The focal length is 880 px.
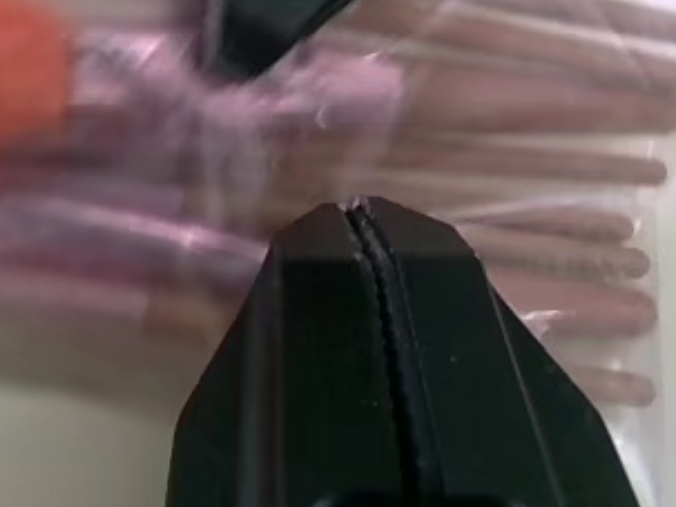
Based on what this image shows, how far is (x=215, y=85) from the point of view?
0.313 ft

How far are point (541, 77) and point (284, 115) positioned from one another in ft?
0.13

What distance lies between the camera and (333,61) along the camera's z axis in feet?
0.34

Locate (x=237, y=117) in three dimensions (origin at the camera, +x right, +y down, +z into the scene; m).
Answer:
(-0.011, -0.015, 0.097)

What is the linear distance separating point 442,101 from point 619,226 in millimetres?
29

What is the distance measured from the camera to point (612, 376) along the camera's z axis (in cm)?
11.5

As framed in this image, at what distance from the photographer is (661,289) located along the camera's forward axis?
0.394 ft

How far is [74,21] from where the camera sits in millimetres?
93

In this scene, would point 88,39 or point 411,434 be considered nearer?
point 411,434

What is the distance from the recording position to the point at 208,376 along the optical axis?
0.235 ft

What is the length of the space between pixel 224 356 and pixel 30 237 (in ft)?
0.10

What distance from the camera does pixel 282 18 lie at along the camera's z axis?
9.0 cm

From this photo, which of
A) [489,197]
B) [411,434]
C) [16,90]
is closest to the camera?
[411,434]

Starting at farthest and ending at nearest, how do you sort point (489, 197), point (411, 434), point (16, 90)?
point (489, 197) > point (16, 90) > point (411, 434)

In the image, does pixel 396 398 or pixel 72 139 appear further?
pixel 72 139

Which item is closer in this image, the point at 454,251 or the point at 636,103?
the point at 454,251

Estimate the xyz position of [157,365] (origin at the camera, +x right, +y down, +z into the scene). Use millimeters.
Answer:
(-19, 11, 92)

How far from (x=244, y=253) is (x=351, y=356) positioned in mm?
31

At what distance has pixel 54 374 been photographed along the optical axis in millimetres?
92

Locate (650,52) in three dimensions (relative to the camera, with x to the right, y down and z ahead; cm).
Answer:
(4.5, -2.9, 12.6)

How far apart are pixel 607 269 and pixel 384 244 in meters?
0.05

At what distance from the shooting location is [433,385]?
0.06 metres
